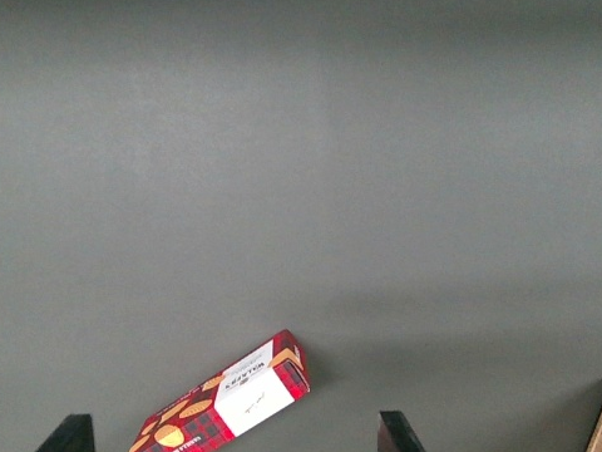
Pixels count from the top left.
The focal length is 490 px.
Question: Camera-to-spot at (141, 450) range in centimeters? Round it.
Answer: 49 cm or so.

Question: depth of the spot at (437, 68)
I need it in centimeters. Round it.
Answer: I'd say 54 cm.

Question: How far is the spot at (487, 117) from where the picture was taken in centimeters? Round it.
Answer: It's 55 cm away.

